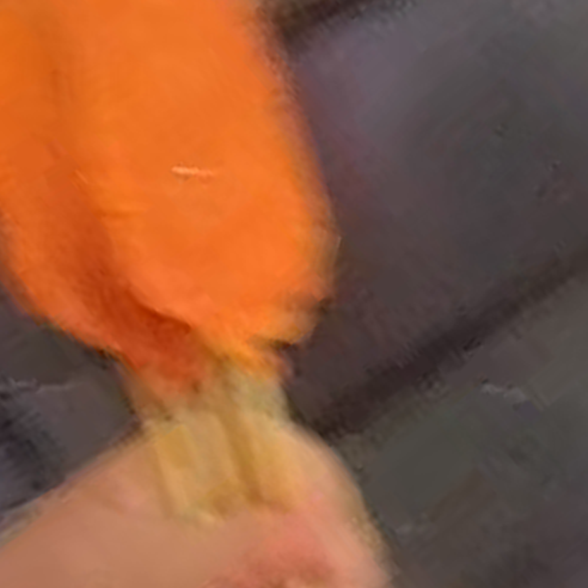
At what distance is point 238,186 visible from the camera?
33.2cm

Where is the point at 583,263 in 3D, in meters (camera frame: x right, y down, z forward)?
(0.304, -0.031, 1.357)

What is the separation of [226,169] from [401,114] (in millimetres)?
678

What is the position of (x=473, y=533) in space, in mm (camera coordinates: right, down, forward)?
(189, 252, 1386)

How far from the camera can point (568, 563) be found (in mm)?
1341

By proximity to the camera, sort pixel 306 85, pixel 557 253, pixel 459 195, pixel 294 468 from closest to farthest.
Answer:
pixel 294 468, pixel 306 85, pixel 459 195, pixel 557 253

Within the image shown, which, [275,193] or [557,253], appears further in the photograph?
[557,253]

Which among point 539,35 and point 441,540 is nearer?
point 539,35

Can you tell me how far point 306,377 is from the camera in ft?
4.25

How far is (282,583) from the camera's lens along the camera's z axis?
0.32m

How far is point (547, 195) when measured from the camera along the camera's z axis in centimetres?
124.3

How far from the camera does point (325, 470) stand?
1.078 ft

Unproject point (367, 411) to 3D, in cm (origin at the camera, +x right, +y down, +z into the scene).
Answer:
(7.7, 12.3, 138.4)

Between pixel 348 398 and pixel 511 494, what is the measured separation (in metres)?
0.21

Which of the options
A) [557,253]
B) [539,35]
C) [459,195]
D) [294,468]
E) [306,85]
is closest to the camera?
[294,468]

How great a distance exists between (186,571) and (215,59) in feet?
0.42

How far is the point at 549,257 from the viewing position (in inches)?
51.87

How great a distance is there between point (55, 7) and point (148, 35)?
3.6cm

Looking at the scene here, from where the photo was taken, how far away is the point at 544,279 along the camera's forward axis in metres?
1.34

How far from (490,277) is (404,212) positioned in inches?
7.42

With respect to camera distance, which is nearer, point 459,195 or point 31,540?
point 31,540

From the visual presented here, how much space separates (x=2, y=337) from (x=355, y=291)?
44.2 centimetres

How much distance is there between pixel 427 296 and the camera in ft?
4.19
